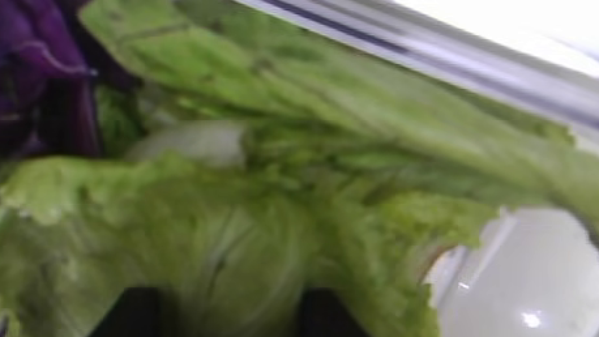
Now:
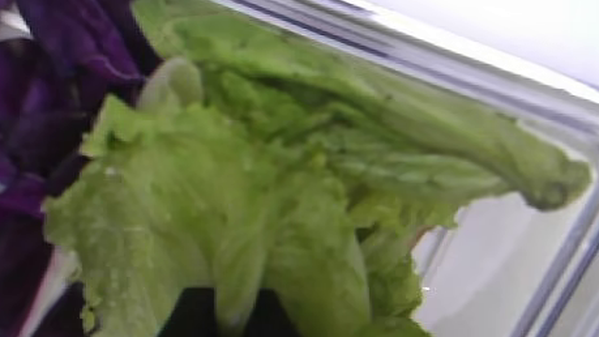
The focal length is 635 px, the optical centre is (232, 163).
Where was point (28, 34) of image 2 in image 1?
out of view
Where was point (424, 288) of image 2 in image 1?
[442, 319]
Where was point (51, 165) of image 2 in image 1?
out of view
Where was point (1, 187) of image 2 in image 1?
out of view
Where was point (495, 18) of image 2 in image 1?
out of view
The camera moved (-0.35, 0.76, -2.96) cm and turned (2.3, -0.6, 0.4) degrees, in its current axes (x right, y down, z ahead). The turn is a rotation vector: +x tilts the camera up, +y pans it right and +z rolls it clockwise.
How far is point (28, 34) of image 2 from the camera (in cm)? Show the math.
Match in image 1: out of view, so can't triangulate
Depth ≈ 15.5 cm
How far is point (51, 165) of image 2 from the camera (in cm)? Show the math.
Match in image 1: out of view, so can't triangulate
Depth ≈ 14.6 cm
